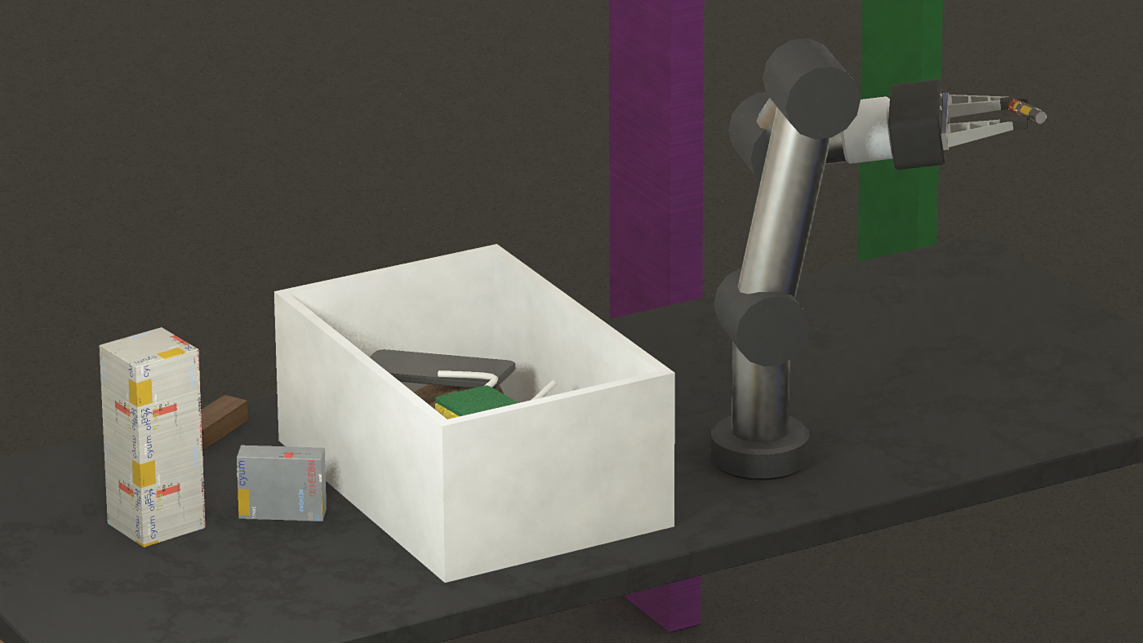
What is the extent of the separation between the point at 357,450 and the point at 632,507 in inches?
11.32

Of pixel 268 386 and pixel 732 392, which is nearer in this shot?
pixel 732 392

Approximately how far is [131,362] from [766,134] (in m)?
0.690

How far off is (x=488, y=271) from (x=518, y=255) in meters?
2.669

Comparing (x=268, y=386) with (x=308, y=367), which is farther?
(x=268, y=386)

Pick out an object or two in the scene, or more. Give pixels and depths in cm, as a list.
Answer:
- battery (1027, 111): 513.4 cm
- box (282, 483): 508.7 cm

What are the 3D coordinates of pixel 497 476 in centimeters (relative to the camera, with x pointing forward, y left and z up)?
(495.8, 7.3, -15.2)

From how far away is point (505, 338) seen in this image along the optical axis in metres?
5.324

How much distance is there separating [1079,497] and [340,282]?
2178 millimetres

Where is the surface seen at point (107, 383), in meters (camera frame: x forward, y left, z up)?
(5.025, 0.462, -0.062)

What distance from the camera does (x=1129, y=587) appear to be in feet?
22.648

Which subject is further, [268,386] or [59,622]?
[268,386]

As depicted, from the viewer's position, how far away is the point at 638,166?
658.8 cm

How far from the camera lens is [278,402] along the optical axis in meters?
5.259

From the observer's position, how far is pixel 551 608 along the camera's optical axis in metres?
4.971

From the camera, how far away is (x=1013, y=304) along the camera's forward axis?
5597 mm

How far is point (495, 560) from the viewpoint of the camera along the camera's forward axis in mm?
4994

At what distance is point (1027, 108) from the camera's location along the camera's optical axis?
5.136 metres
